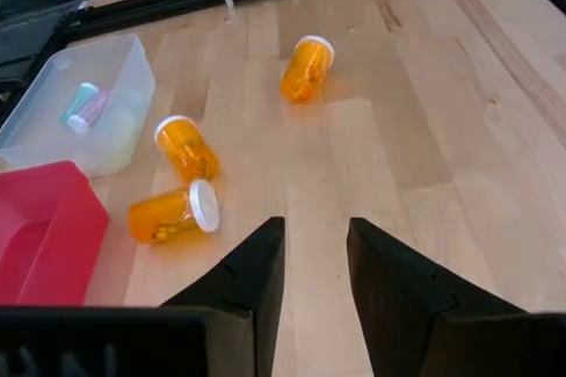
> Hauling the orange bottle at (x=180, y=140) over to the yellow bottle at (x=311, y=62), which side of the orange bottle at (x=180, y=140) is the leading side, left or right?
right
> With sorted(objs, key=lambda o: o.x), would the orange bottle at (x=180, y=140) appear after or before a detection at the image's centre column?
before
